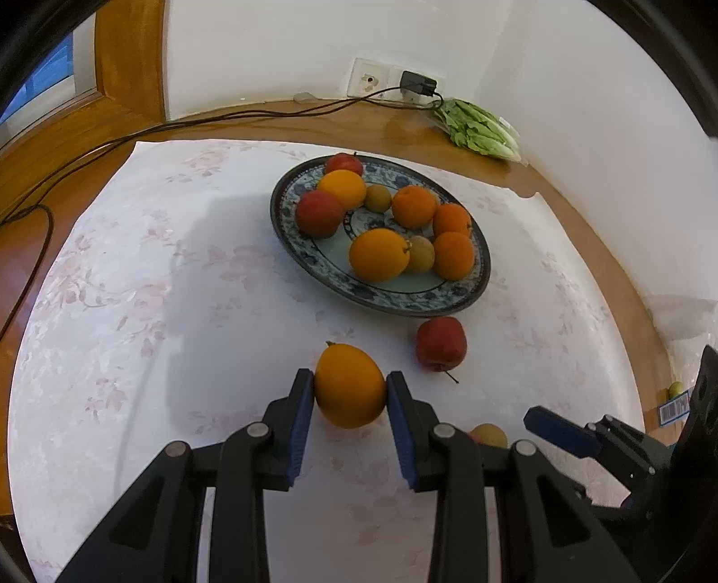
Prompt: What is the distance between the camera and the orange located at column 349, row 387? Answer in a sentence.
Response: Along the camera's viewing axis, the orange located at column 349, row 387 is 11 cm out.

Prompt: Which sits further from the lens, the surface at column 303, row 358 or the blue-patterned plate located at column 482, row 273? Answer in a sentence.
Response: Of the blue-patterned plate located at column 482, row 273 and the surface at column 303, row 358, the more distant from the viewpoint is the blue-patterned plate located at column 482, row 273.

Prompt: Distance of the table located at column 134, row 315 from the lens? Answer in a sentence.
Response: In this image, the depth of the table located at column 134, row 315 is roughly 12 cm.

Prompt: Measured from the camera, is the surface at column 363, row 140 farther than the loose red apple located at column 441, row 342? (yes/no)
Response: yes

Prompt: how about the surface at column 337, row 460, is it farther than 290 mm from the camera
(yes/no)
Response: no

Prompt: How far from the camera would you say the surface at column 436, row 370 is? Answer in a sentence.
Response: In camera coordinates, the surface at column 436, row 370 has a depth of 15 cm.

